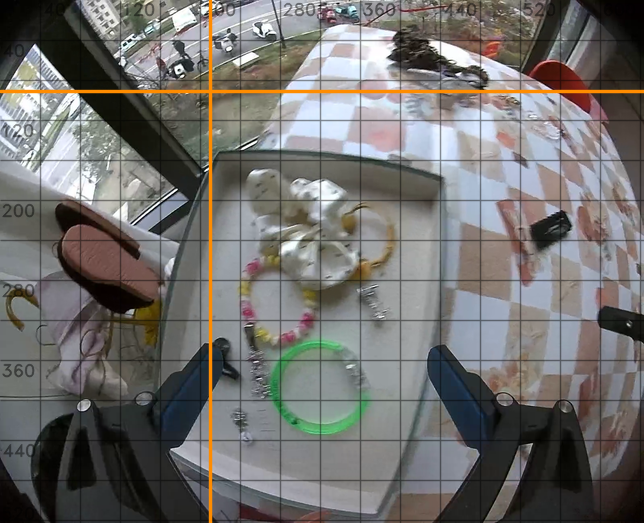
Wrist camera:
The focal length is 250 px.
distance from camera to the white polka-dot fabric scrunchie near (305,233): 0.18 m.
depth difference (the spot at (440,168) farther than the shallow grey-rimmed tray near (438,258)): 0.04 m.
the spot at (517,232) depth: 0.20 m.
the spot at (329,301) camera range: 0.20 m.
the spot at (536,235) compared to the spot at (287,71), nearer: The spot at (536,235).
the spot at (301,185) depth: 0.18 m.
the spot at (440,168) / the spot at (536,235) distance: 0.13 m.
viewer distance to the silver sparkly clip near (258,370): 0.19 m.
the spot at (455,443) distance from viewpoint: 0.16 m.
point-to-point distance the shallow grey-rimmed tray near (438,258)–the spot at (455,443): 0.17 m.
